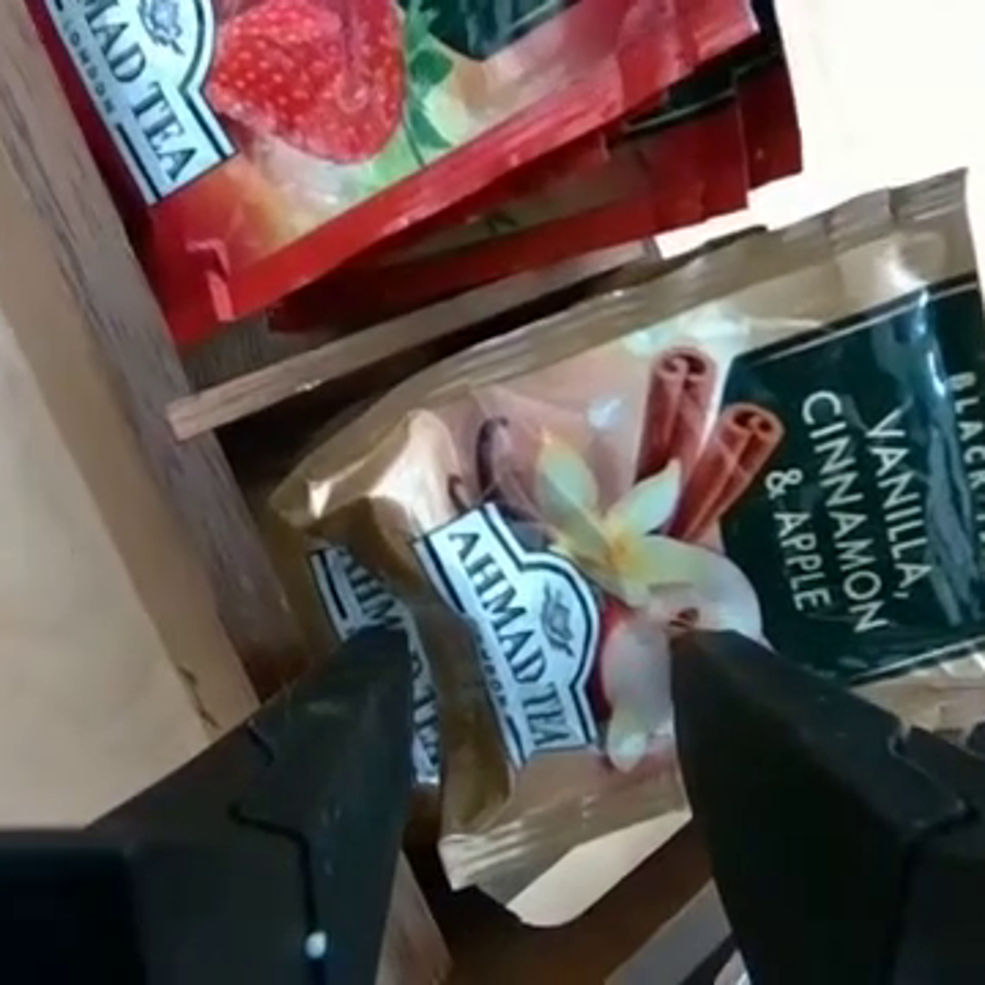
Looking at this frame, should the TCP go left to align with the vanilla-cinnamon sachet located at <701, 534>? no
